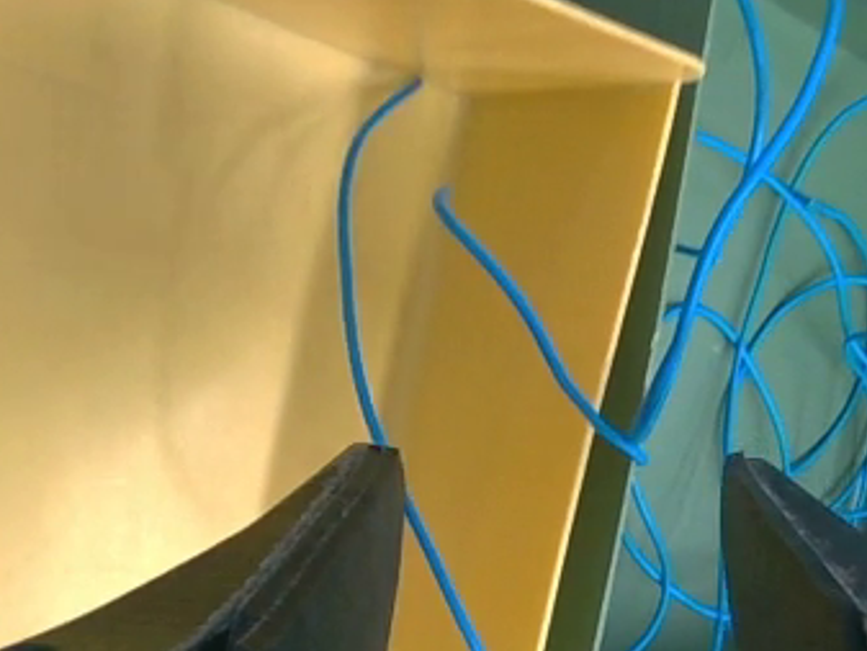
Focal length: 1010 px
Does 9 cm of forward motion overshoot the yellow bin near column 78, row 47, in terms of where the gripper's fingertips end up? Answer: yes
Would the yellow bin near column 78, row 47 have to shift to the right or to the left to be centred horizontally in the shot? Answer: right
